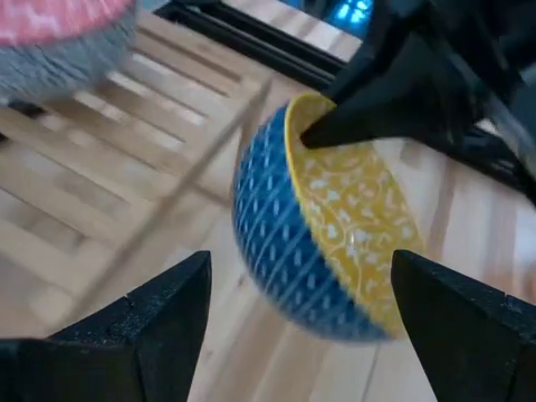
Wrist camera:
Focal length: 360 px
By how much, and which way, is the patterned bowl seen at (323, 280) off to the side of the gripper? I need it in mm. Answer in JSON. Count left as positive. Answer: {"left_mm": -11}
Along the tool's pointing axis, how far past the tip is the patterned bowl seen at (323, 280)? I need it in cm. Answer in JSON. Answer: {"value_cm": 2.6}
